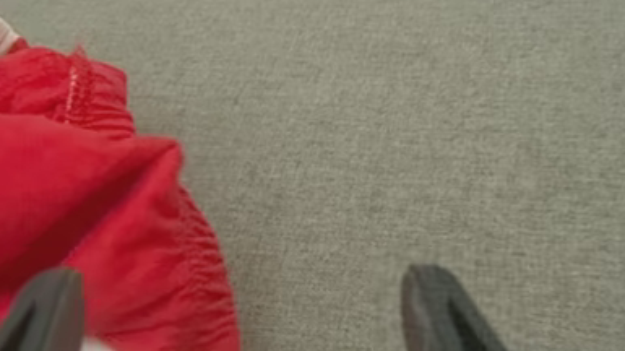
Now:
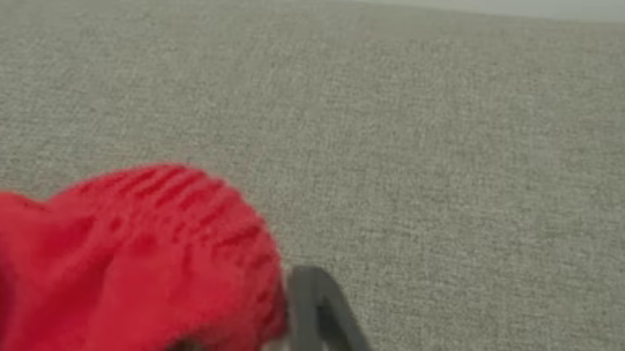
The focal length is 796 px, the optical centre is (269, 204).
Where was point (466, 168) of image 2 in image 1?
out of view
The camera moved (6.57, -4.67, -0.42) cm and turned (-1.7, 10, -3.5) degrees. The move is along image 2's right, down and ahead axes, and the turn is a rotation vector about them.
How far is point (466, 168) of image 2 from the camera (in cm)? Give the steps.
In image 1: out of view, so can't triangulate
Estimated depth ≈ 26.1 cm
